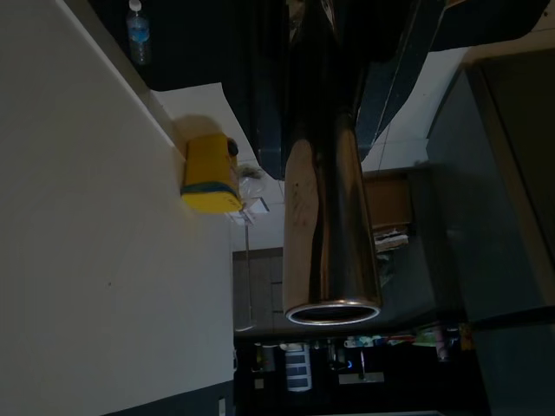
camera to pixel (541, 306) longer than camera to pixel (365, 211)?
(A) Yes
(B) No
-> (A) Yes
Tell me the distance from the camera to pixel (539, 299).
(A) 84.8 centimetres
(B) 167.5 centimetres
-> (A) 84.8 centimetres
Pixel (381, 93) — depth?
(A) 4.7 centimetres
(B) 10.1 centimetres
(C) 6.9 centimetres
-> (C) 6.9 centimetres
Assess if pixel (462, 81) is at a larger distance from the camera than pixel (140, 14).
(A) No
(B) Yes
-> (B) Yes
How far from pixel (381, 93) is pixel (462, 81)?
(A) 51.1 centimetres
(B) 81.7 centimetres
(C) 130.7 centimetres
(D) 32.0 centimetres
-> (C) 130.7 centimetres
Tell me how far into the scene pixel (59, 28) sits, measured from the camera.
(A) 314.3 centimetres
(B) 636.8 centimetres
(C) 76.6 centimetres
(D) 155.2 centimetres
-> (C) 76.6 centimetres
From pixel (140, 14), how far is pixel (539, 299)?
(A) 126.0 centimetres
(B) 259.3 centimetres
(C) 533.6 centimetres
-> (A) 126.0 centimetres
